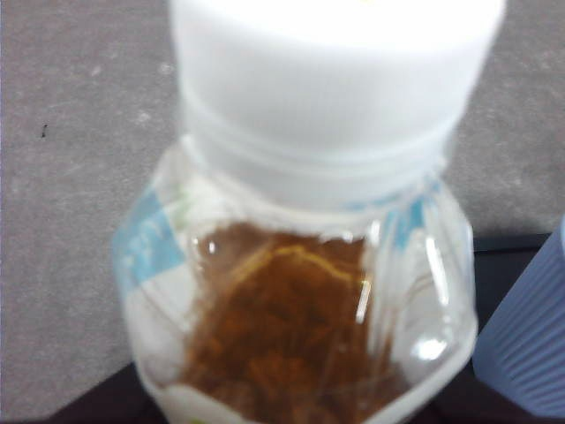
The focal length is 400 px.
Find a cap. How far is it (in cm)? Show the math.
Pixel: (327, 103)
Edges: (184, 104), (465, 104)
Size in the image = 465 − 184 = 281 px
Real size ≈ 26.0 cm
Depth = focal length × real size / size in the image = 400 × 26.0 / 281 = 37.0 cm
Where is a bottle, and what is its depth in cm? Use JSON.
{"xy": [314, 320], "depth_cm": 21.2}
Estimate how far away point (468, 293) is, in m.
0.253
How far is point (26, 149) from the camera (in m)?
0.324
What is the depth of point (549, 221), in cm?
29.5
